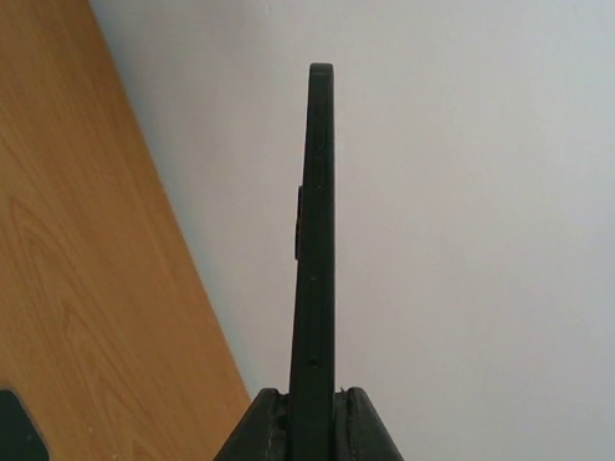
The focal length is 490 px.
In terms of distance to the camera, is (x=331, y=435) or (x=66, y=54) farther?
(x=66, y=54)

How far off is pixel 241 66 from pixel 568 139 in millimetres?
329

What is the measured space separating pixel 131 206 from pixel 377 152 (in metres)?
0.265

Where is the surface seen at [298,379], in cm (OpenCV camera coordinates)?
(-0.1, 2.6, 8.3)

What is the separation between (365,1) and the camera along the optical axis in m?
0.463

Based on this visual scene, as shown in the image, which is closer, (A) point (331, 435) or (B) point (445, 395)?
(A) point (331, 435)

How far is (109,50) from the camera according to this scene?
0.555 m

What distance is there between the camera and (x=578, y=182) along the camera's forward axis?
1.475 feet

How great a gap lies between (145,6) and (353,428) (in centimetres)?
56.1

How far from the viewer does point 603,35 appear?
411 millimetres

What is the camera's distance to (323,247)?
10.4 centimetres

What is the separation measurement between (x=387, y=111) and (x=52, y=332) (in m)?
0.362

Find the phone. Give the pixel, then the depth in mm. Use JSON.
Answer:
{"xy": [318, 231], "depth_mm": 107}

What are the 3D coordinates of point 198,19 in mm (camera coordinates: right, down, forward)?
(-115, -223, 516)

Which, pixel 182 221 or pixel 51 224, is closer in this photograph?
pixel 51 224

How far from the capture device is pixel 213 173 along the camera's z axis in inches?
22.08

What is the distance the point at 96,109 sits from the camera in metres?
0.506

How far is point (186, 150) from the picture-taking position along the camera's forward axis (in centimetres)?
56.3
